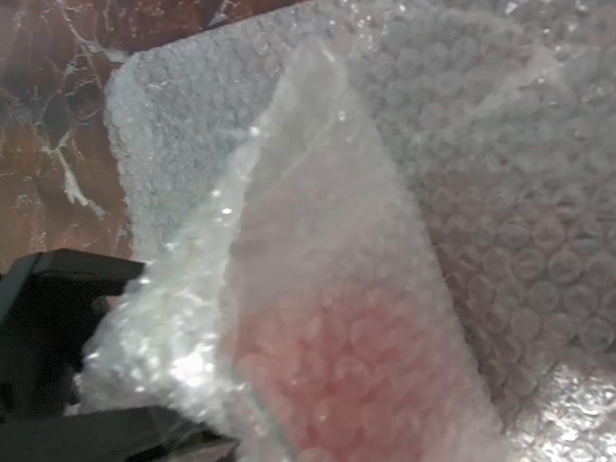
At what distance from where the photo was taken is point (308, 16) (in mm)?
193

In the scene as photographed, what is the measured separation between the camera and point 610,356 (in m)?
0.115

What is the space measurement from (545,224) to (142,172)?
0.803ft

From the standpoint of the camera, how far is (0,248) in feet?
1.599

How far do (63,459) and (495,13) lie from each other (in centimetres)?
16.9

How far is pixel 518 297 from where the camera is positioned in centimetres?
13.3

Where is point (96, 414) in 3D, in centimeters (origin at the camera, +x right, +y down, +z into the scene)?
(-5.1, 4.2, 10.4)

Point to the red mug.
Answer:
[353, 374]

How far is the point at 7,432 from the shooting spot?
0.098 m

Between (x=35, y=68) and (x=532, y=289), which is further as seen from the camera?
(x=35, y=68)

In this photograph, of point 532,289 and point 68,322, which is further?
point 68,322

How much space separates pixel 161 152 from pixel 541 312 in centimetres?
23.0

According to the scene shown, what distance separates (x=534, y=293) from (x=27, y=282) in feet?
0.567

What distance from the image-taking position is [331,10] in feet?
0.605

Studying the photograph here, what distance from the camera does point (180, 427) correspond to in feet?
0.340

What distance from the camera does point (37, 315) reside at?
153mm

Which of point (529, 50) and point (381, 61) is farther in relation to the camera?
point (381, 61)

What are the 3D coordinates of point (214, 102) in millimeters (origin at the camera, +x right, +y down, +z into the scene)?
(-48, -62, 238)
